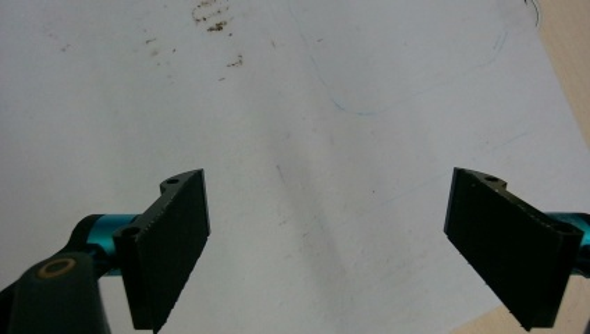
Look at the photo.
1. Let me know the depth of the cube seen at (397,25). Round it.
I don't see the cube anywhere in the frame.
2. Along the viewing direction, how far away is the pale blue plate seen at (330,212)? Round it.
I don't see the pale blue plate anywhere in the frame.
3. At which pixel can you see the sheet, and how far away, in cm?
(348,84), 25 cm
4. Work out how far the spot at (329,148) is from the camera's viewpoint. Round it.
25 cm or so.
5. Based on this photo, what's the distance between the spot at (553,116) and the spot at (537,244)? Round it.
~28 cm
